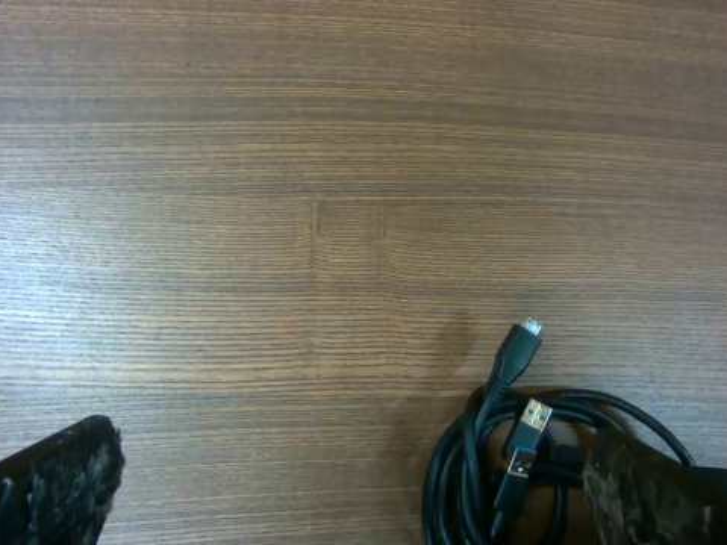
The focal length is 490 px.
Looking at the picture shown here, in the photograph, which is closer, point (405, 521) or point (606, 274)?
point (405, 521)

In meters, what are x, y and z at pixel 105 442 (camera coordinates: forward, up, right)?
(0.090, -0.031, -0.048)

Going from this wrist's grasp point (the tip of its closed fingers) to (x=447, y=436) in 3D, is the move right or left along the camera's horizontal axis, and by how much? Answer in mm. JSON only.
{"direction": "right", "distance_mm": 43}

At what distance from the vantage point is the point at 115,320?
0.240m

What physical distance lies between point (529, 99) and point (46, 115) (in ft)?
0.878

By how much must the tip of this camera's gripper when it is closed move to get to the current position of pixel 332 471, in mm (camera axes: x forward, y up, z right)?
(147, -65, -14)

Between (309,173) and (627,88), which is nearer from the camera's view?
(309,173)

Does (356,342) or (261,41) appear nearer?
(356,342)

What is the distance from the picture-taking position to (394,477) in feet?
0.806

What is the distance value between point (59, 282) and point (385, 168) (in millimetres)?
177

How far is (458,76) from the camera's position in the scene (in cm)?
28.8

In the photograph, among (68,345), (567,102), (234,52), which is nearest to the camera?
(68,345)

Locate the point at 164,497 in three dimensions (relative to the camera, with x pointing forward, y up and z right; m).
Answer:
(0.230, -0.107, -0.094)

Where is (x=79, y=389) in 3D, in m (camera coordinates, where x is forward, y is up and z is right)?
(0.233, -0.056, -0.136)

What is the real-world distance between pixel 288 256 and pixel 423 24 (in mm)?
161

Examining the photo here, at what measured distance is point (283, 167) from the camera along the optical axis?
0.265 metres

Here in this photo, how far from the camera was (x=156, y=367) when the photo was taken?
23.9 cm

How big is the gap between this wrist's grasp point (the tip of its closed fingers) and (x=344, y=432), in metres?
0.158

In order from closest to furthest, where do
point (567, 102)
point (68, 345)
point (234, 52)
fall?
point (68, 345) < point (234, 52) < point (567, 102)

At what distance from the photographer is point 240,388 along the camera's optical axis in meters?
0.243

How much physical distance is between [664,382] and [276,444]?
0.706ft

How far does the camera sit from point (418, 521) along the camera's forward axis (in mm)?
244

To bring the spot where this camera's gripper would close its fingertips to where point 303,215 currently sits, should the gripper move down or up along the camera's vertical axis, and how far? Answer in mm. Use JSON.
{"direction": "up", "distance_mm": 64}

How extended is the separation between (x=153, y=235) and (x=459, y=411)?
0.596 feet

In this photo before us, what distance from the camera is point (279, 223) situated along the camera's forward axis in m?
0.259

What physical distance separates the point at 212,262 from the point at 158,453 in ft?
0.314

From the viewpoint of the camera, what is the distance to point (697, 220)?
294 mm
